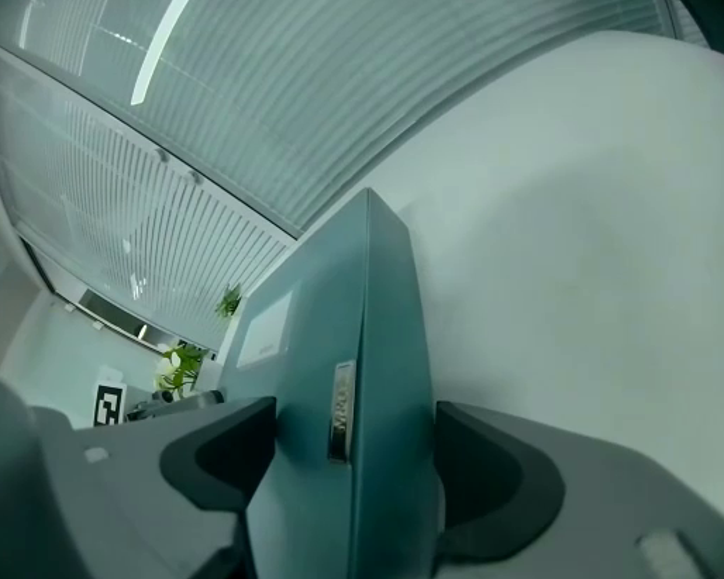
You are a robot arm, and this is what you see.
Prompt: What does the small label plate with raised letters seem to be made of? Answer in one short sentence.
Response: It seems to be made of shiny metal, or plastic with a metallic finish.

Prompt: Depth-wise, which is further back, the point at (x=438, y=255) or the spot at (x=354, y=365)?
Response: the point at (x=438, y=255)

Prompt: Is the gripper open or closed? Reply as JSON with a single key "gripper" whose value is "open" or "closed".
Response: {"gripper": "open"}

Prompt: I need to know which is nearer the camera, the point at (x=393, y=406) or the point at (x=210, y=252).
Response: the point at (x=393, y=406)

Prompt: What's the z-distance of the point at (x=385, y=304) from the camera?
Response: 10.0 centimeters

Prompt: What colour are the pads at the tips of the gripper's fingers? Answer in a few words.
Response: Black

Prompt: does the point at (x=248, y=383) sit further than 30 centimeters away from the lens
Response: no

